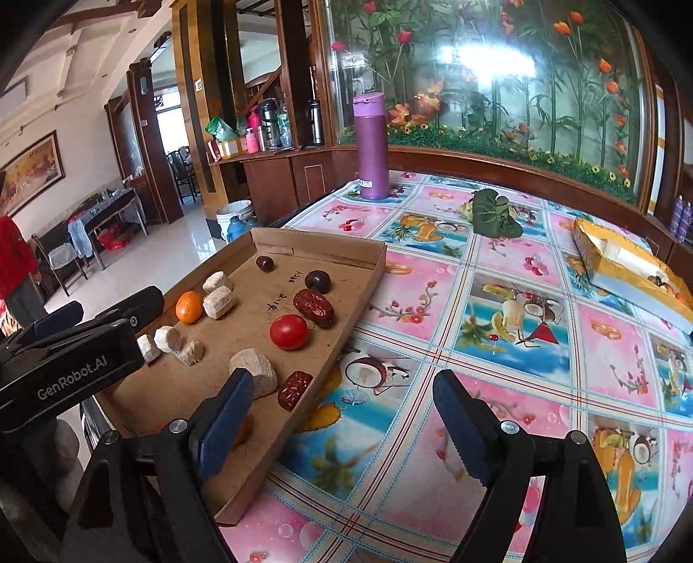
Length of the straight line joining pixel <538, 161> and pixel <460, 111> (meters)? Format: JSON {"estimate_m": 0.457}
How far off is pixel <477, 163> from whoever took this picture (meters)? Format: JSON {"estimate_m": 1.030}
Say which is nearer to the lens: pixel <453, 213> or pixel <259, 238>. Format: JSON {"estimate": "pixel <259, 238>"}
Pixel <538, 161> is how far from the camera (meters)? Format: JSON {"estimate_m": 0.893}
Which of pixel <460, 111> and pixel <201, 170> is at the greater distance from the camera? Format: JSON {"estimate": "pixel <201, 170>"}
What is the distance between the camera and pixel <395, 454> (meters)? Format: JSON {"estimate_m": 0.154}
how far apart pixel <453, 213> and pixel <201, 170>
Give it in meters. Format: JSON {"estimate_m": 2.255}
